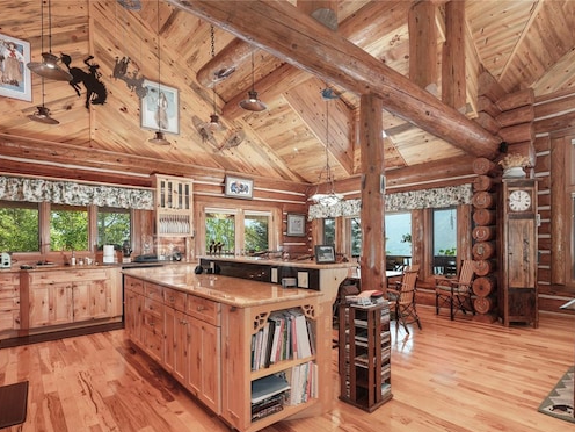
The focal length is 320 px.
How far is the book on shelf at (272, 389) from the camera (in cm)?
227.6
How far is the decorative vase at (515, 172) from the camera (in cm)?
501.2
